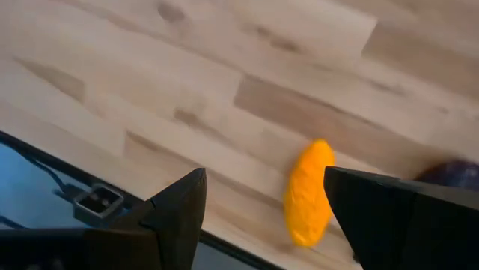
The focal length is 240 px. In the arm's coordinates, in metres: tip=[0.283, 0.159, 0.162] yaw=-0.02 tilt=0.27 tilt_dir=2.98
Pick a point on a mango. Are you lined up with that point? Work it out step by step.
Mango: at (308, 193)
Where the gripper would land: (296, 105)
Gap right in the image ≈ 0.020 m
Gap up in the image ≈ -0.074 m
Image right, in the arm's axes = (cos(yaw), sin(yaw)) = (cos(-0.02), sin(-0.02)) = (1.000, -0.020)
Image up, in the arm's axes = (-sin(yaw), cos(yaw)) = (0.020, 1.000)
Move = gap right · image right + gap up · image up = 0.020 · (1.000, -0.020) + (-0.074) · (0.020, 1.000) = (0.019, -0.074) m
Goal = tip + move = (0.283, 0.159) + (0.019, -0.074) = (0.302, 0.085) m
Distance to move = √(0.019² + (-0.074)²) = 0.076 m
Lined up (within 0.02 m)? 0.076 ≥ 0.02, so no
